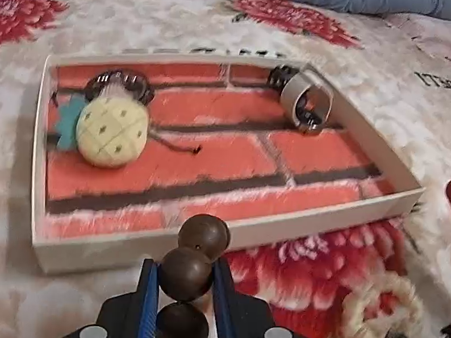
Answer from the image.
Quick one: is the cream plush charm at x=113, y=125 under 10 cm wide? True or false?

true

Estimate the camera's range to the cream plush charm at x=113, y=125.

~26.0 cm

